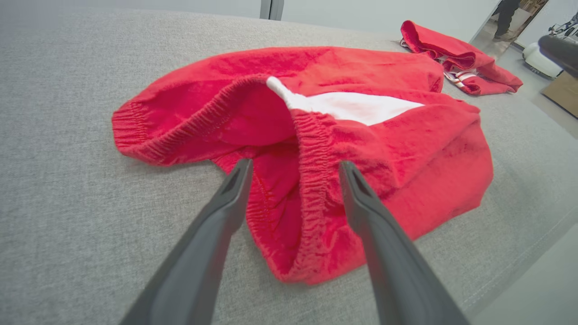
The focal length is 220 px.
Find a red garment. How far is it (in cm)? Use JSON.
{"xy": [466, 63], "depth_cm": 35.1}
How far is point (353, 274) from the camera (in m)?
0.147
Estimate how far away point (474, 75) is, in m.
0.360
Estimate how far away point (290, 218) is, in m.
0.143
